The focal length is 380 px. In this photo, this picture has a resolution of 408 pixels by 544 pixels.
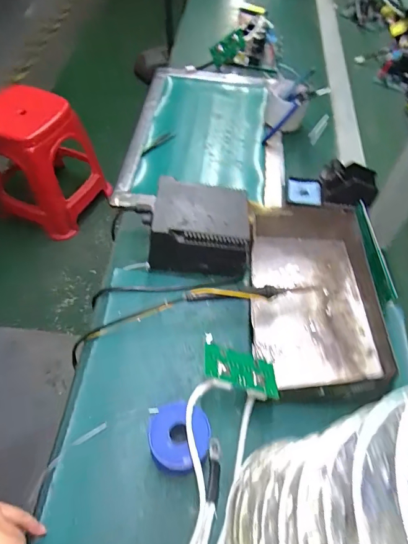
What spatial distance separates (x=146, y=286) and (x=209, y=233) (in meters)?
0.124

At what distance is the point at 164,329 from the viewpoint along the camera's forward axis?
1.739 feet

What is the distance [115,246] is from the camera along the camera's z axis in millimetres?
608

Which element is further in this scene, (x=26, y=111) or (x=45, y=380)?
(x=26, y=111)

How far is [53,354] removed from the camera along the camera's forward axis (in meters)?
1.302

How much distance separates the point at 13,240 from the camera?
1.546 metres

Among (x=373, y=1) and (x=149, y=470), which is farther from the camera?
(x=373, y=1)

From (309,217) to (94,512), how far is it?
0.485 m

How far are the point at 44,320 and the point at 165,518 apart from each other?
111.4cm

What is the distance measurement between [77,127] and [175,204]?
1107 mm

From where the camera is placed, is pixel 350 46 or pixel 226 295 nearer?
pixel 226 295

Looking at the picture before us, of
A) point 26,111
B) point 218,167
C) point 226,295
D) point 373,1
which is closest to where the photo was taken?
point 226,295

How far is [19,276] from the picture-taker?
4.857 feet

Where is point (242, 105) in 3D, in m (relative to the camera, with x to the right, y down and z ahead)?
(0.085, -0.370, 0.846)

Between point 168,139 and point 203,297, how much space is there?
1.318 ft

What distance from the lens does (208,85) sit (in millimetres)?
890

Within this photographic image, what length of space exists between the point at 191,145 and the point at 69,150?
115.1 cm

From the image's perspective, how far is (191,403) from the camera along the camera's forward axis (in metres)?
0.411

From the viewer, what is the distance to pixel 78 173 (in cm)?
195.5

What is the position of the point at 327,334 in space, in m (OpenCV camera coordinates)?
(0.171, 0.087, 0.528)

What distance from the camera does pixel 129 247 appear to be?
62.1 cm

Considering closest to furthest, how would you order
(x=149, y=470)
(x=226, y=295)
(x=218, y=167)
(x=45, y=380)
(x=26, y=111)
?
1. (x=149, y=470)
2. (x=226, y=295)
3. (x=218, y=167)
4. (x=45, y=380)
5. (x=26, y=111)

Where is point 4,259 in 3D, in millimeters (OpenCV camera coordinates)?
(-792, -51, 1512)
